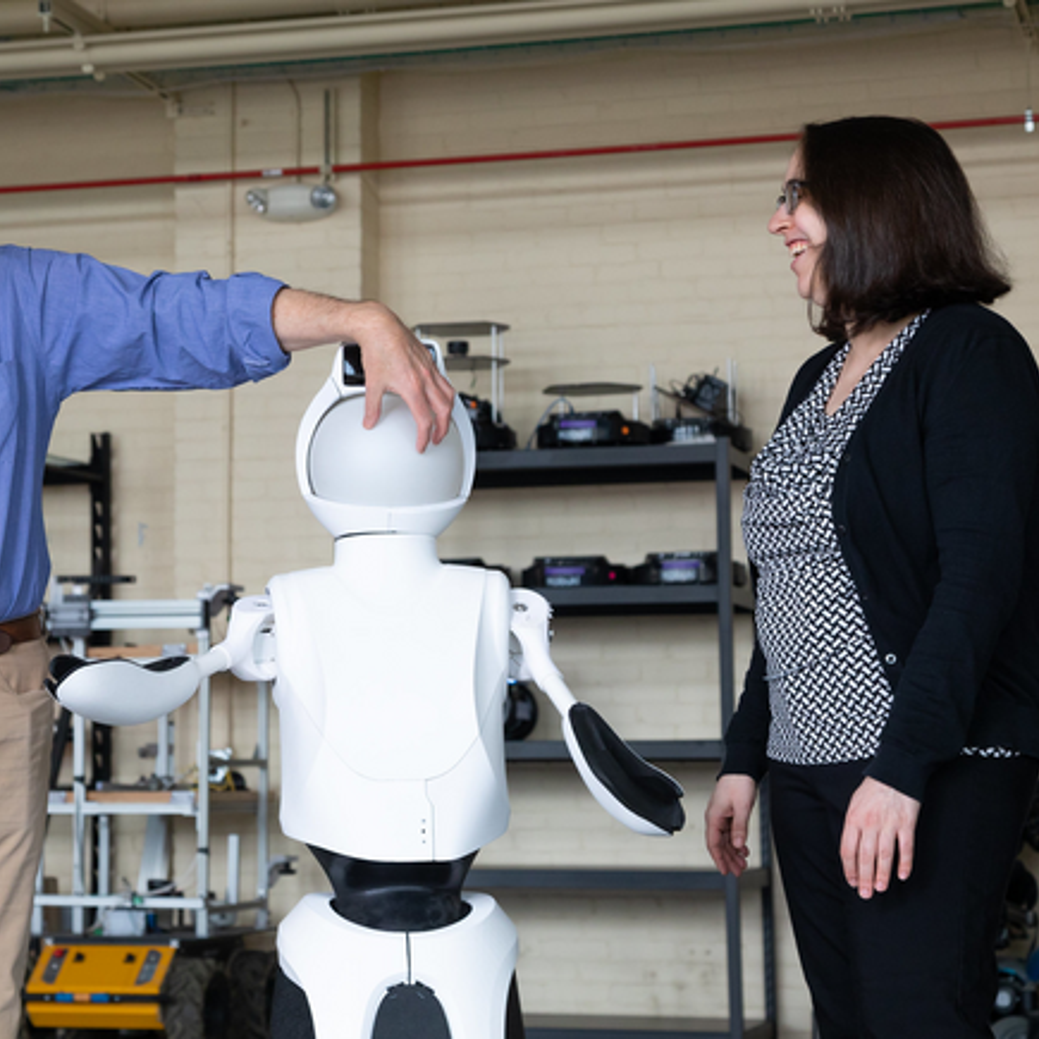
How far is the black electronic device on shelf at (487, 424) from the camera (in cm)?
503.5
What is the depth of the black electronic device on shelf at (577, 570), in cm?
490.2
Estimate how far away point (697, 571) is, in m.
4.82
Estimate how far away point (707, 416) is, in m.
5.05
